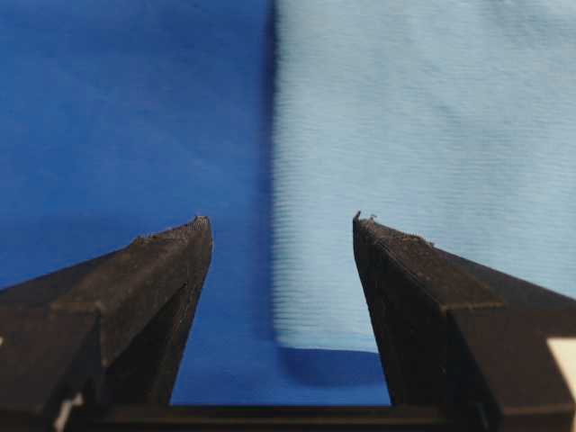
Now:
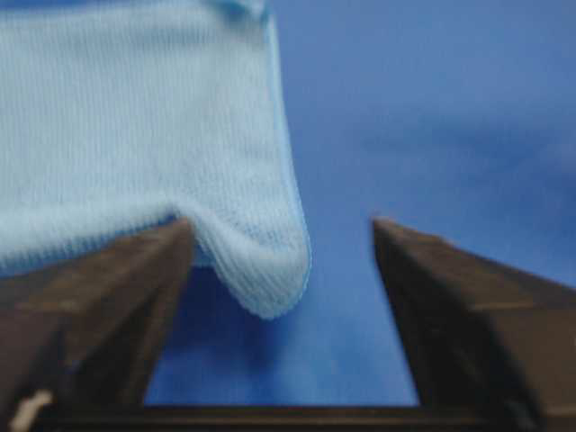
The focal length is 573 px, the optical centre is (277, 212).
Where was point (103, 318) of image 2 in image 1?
on the gripper
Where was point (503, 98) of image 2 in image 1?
out of view
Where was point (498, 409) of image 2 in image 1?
on the gripper
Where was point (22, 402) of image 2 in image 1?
on the gripper
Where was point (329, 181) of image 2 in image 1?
out of view
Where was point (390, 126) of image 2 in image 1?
out of view
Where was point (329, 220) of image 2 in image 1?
out of view
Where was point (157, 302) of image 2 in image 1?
on the gripper
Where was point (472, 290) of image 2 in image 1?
on the gripper
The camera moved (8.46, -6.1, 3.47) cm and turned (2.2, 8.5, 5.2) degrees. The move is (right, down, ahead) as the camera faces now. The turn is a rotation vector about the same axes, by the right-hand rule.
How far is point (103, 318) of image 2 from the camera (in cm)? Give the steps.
Same point in image 1: it moves with the camera, so can't triangulate
Depth by eye ~ 10.4 cm
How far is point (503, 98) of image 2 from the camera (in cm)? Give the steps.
Same point in image 1: out of view, so can't triangulate
Depth by eye ~ 24.0 cm
